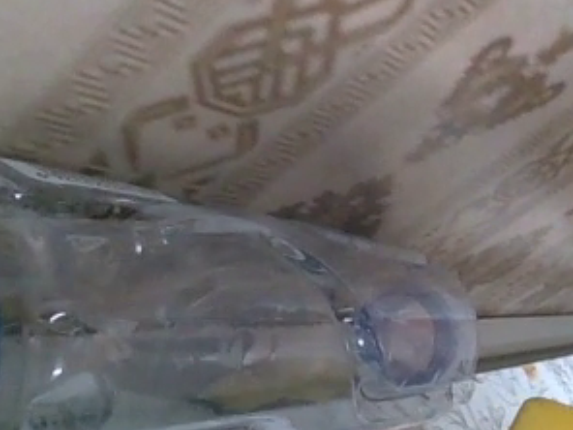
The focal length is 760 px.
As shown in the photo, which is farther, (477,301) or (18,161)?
(477,301)

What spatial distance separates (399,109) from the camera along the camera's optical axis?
6.63 inches

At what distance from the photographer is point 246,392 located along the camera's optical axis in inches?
5.59

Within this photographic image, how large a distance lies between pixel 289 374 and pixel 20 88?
7.5 cm

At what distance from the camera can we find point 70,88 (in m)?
0.118

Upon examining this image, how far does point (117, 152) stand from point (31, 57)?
3.1 cm

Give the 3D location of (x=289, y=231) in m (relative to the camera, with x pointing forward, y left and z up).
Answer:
(0.173, -0.001, -0.004)

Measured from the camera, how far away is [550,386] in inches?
14.89

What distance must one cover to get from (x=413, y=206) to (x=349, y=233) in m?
0.021

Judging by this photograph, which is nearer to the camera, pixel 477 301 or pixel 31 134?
pixel 31 134

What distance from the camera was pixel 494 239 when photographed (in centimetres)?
29.5

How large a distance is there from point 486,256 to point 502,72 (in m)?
0.149

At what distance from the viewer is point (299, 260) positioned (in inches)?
6.53

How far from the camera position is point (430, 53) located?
0.502 ft

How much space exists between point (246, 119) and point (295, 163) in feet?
0.089

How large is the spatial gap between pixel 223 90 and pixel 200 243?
3.0cm

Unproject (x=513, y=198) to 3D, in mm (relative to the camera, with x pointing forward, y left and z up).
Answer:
(261, -79, 6)

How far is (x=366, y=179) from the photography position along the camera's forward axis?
19.3 centimetres

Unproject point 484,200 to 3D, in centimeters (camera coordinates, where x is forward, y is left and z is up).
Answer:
(24.7, -6.5, 0.5)

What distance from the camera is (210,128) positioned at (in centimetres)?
14.4
